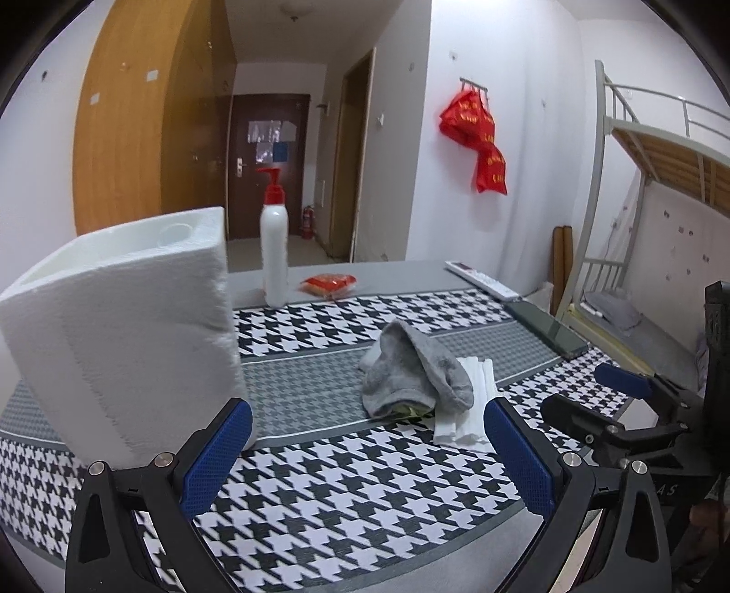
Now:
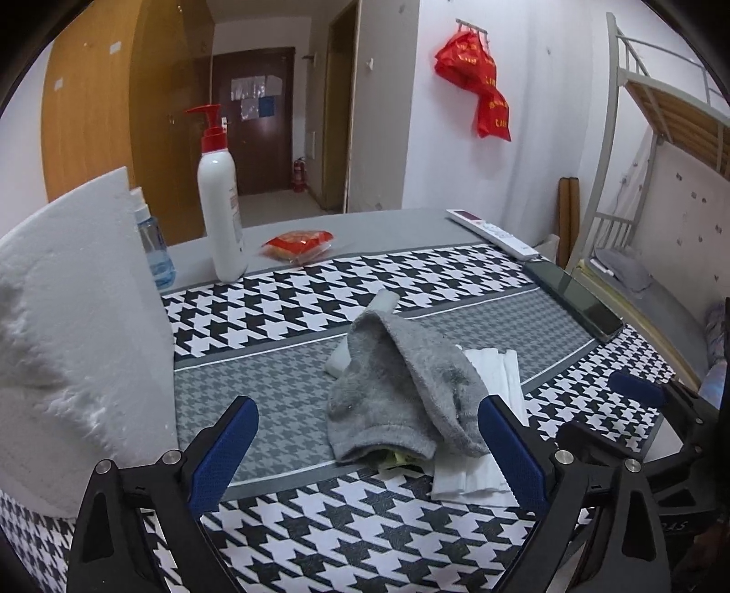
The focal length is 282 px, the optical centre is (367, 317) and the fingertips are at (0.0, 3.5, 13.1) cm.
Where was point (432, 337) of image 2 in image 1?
[431, 341]
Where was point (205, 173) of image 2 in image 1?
[267, 221]
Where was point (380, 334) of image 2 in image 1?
[400, 336]
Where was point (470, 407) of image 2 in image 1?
[457, 382]
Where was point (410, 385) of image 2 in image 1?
[419, 366]
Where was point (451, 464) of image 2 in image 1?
[446, 420]
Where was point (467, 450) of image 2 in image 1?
[455, 403]
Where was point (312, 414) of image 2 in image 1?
[351, 392]
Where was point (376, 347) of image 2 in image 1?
[398, 344]
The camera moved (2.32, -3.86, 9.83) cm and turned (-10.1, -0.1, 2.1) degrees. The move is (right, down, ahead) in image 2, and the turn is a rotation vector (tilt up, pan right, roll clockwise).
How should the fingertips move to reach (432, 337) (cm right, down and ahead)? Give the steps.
Match in image 1: (431, 341)
Lens distortion: small
With the camera's turn undone = (431, 341) rotated by (10.1, 0.1, -2.1) degrees = (432, 289)
Disparity in y = 289 - 337 = -48 px
Pixels from centre = 289 - 317 = -28 px
Depth = (focal length · move down - pixels from centre · move ahead) / disparity = (282 · (-3.86) - (-28) · 9.83) / (-48) = (-1088.52 - (-275.24)) / (-48) = -813.28 / (-48) = 16.9 cm
Right of the camera = (x - centre x) · depth / focal length = (432 - 367) · 16.9 / 282 = 3.9 cm
Down from the camera = (y - centre y) · depth / focal length = (337 - 317) · 16.9 / 282 = 1.2 cm
From the fingertips = (right, down, depth) - fingertips = (3.9, 1.2, 16.9) - (0.0, 3.5, 13.1) = (3.9, -2.3, 3.8) cm
If I closed now, would that point be between the fingertips? no
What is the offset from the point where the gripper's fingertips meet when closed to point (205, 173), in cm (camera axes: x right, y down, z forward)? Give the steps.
Match in image 1: (267, 221)
Lens distortion: too large to triangulate
Depth by eye ≈ 21.4 cm
Right of the camera ≈ -15.7 cm
Down from the camera ≈ -14.0 cm
From the fingertips = (right, down, depth) - fingertips = (-15.7, -14.0, 21.4) - (0.0, 3.5, 13.1) = (-15.7, -17.5, 8.3) cm
If I closed now, would that point be between the fingertips? no
